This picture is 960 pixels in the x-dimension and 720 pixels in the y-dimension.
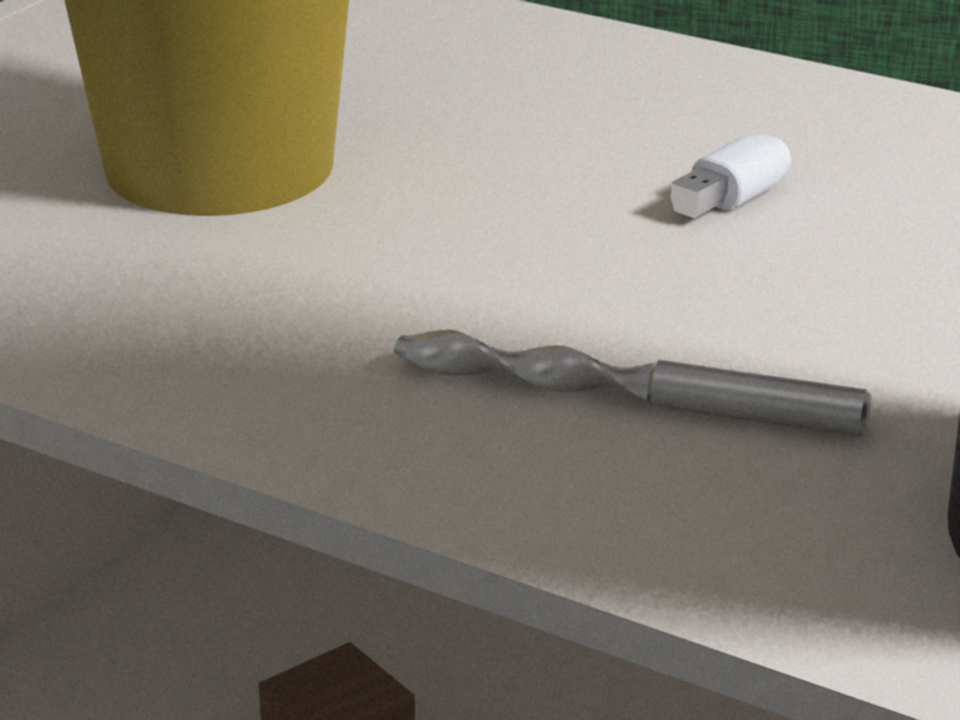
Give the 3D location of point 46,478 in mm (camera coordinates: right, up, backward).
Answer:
(-139, -38, -723)

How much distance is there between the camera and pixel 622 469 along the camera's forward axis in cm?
43.7

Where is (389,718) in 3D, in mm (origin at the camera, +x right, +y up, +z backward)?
(-26, -103, -645)

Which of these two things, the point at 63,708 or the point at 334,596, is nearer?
the point at 63,708

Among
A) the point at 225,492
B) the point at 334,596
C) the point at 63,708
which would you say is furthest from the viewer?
the point at 334,596

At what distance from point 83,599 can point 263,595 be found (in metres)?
0.059

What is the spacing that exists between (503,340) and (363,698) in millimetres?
197

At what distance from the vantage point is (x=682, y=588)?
403mm

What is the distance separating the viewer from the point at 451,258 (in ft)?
1.694

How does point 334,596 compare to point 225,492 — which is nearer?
point 225,492

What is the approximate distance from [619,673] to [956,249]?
0.774 ft

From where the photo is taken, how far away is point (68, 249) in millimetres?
521

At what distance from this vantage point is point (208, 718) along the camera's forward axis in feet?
2.264

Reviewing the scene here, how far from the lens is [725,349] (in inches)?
18.85

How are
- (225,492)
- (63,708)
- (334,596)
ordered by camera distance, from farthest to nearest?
(334,596)
(63,708)
(225,492)

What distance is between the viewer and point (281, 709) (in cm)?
64.6

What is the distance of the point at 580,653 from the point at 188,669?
0.407 ft

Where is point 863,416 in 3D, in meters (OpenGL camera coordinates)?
(0.075, -0.011, -0.442)

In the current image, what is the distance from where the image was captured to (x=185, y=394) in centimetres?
46.3

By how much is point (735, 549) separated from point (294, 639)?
0.334 m

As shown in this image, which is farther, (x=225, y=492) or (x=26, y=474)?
(x=26, y=474)

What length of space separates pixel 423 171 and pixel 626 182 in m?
0.050

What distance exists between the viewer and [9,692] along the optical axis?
70.2 cm
